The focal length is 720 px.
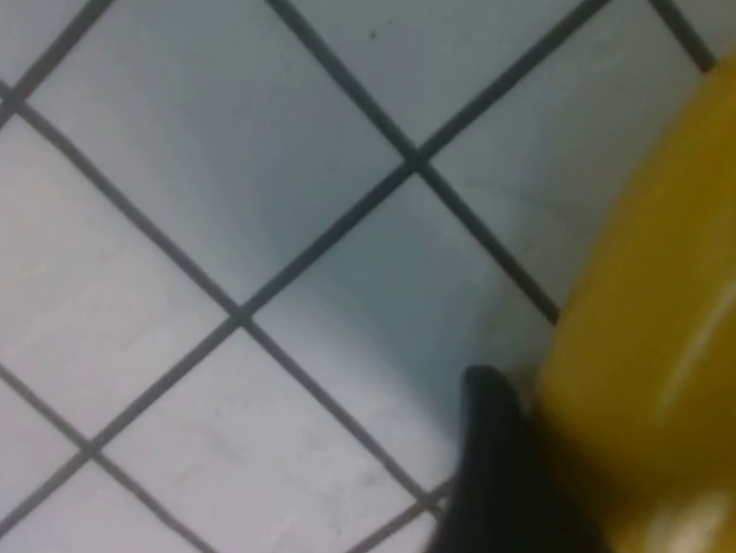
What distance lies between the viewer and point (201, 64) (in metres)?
0.117

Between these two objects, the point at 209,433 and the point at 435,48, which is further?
the point at 209,433

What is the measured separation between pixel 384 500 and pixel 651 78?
89mm

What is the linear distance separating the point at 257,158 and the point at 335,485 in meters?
0.064

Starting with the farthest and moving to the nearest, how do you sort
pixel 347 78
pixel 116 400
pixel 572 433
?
pixel 116 400, pixel 347 78, pixel 572 433

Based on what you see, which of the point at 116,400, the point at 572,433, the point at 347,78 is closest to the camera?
the point at 572,433

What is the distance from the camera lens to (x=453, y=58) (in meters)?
0.115

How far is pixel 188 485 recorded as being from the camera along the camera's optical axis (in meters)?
0.142

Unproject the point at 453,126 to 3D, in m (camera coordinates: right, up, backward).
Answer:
(0.014, 0.024, -0.118)

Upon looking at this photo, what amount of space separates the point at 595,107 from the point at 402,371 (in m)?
0.055

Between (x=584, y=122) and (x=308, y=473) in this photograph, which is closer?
(x=584, y=122)

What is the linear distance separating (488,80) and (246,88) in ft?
0.127

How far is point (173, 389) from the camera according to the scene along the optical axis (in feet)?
0.446

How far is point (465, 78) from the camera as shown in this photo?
115 millimetres

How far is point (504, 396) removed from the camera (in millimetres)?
106

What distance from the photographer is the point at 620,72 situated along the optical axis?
0.114m

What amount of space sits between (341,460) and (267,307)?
0.110 feet

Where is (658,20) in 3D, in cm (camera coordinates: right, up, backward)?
(4.4, 3.9, -11.2)

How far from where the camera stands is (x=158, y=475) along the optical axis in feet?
0.466

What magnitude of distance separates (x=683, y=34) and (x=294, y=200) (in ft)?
0.216

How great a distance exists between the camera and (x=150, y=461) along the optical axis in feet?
0.462

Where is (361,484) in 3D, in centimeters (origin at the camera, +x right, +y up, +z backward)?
(-0.1, -4.0, -14.0)
